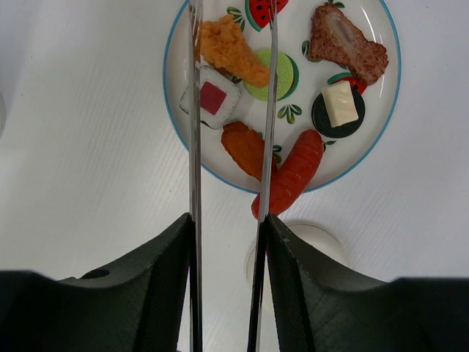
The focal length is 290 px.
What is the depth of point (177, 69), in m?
0.250
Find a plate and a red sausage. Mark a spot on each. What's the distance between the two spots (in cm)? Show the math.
Plate: pixel (344, 153), depth ≈ 27.0 cm
Red sausage: pixel (298, 169), depth ≈ 24.5 cm
Offset across the image ≈ 5.2 cm
Depth offset = 27.0 - 24.5 = 2.5 cm
Straight-line distance = sqrt(offset across the image^2 + depth offset^2) = sqrt(5.2^2 + 2.5^2) = 5.8 cm
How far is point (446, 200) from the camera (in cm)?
29.3
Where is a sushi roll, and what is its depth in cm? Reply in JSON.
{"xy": [220, 94], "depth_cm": 23.7}
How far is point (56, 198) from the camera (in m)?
0.289
